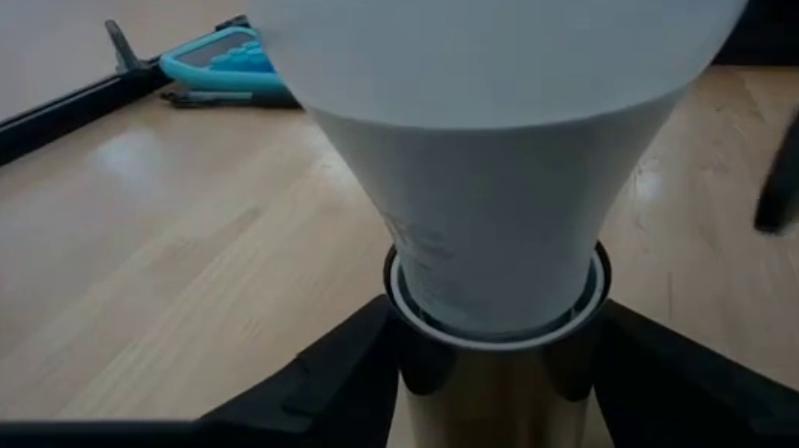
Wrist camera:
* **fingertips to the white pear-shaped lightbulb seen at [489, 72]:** 7.5 centimeters.
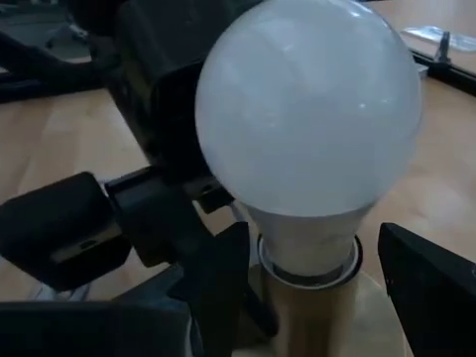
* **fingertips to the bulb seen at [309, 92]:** 5.6 centimeters.
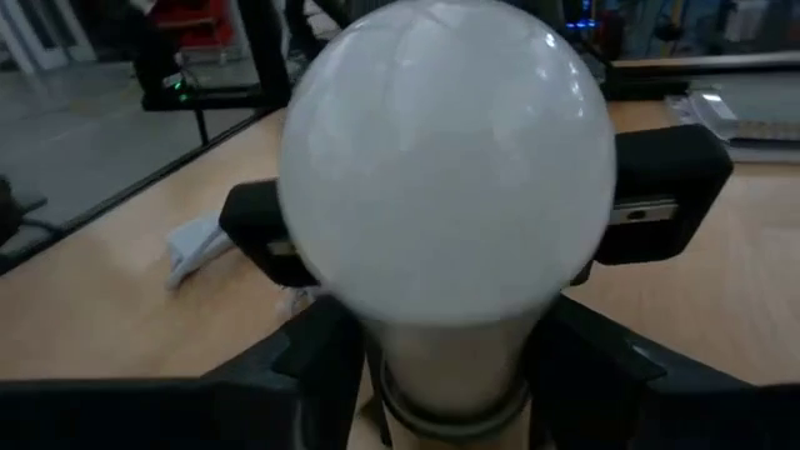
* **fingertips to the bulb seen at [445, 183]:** 5.8 centimeters.
